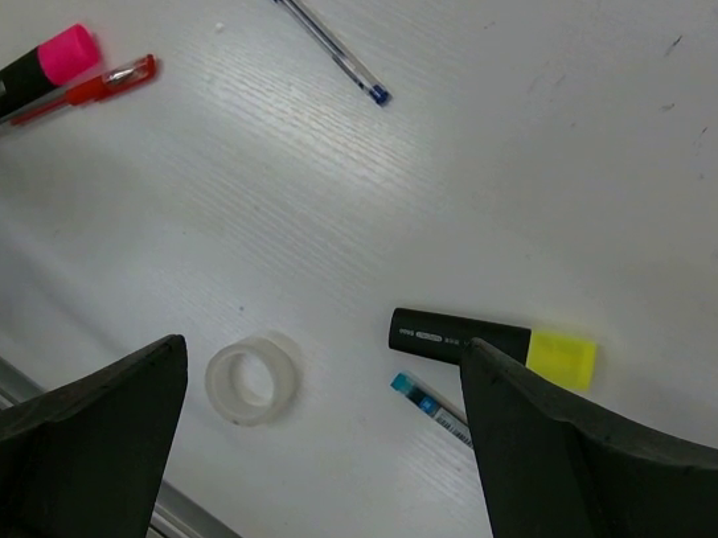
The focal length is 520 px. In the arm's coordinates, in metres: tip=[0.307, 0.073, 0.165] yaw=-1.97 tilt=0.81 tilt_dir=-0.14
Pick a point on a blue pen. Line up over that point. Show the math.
Blue pen: pixel (332, 41)
Spot straight below the gripper: (403, 292)
Error right in the image ~ -0.041 m
Error up in the image ~ 0.140 m
Image right, in the arm's axes = (cos(yaw), sin(yaw)) = (cos(-1.97), sin(-1.97)) = (-0.389, -0.921)
Image up, in the arm's axes = (-sin(yaw), cos(yaw)) = (0.921, -0.389)
Move = error right * image right + error up * image up = -0.041 * (-0.389, -0.921) + 0.140 * (0.921, -0.389) = (0.145, -0.017) m
New position = tip + move = (0.307, 0.073) + (0.145, -0.017) = (0.452, 0.056) m
Distance to move = sqrt(0.145**2 + (-0.017)**2) = 0.146 m
Lined up before the move (within 0.02 m)? 0.146 >= 0.02, so no
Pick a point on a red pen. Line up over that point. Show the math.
Red pen: pixel (140, 70)
Spot straight below the gripper: (403, 292)
Error right in the image ~ -0.161 m
Error up in the image ~ 0.133 m
Image right, in the arm's axes = (cos(yaw), sin(yaw)) = (cos(-1.97), sin(-1.97)) = (-0.389, -0.921)
Image up, in the arm's axes = (-sin(yaw), cos(yaw)) = (0.921, -0.389)
Move = error right * image right + error up * image up = -0.161 * (-0.389, -0.921) + 0.133 * (0.921, -0.389) = (0.185, 0.097) m
New position = tip + move = (0.307, 0.073) + (0.185, 0.097) = (0.492, 0.170) m
Distance to move = sqrt(0.185**2 + 0.097**2) = 0.209 m
Lined up before the move (within 0.02 m)? 0.209 >= 0.02, so no
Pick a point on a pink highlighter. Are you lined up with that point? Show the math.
Pink highlighter: pixel (68, 54)
Spot straight below the gripper: (403, 292)
Error right in the image ~ -0.207 m
Error up in the image ~ 0.143 m
Image right, in the arm's axes = (cos(yaw), sin(yaw)) = (cos(-1.97), sin(-1.97)) = (-0.389, -0.921)
Image up, in the arm's axes = (-sin(yaw), cos(yaw)) = (0.921, -0.389)
Move = error right * image right + error up * image up = -0.207 * (-0.389, -0.921) + 0.143 * (0.921, -0.389) = (0.212, 0.135) m
New position = tip + move = (0.307, 0.073) + (0.212, 0.135) = (0.519, 0.208) m
Distance to move = sqrt(0.212**2 + 0.135**2) = 0.251 m
Lined up (within 0.02 m)? 0.251 >= 0.02, so no
